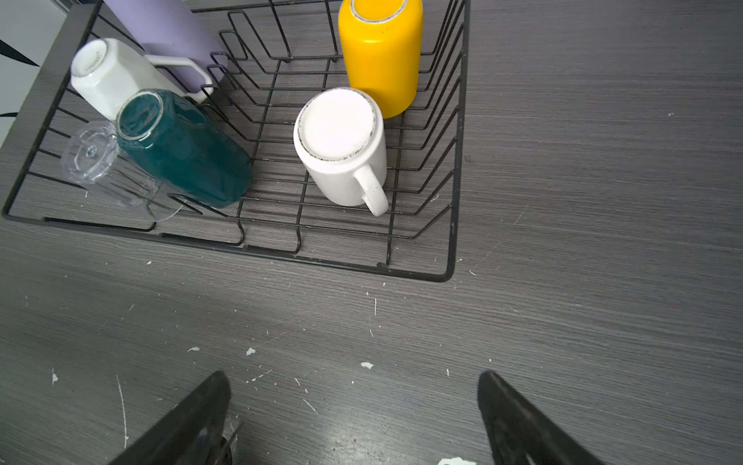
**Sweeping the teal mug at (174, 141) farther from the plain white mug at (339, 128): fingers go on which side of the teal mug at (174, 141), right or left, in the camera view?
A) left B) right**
B)

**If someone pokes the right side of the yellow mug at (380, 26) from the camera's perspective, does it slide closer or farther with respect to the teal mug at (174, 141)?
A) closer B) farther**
A)

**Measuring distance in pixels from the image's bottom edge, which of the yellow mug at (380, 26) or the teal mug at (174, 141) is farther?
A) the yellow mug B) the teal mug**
A)

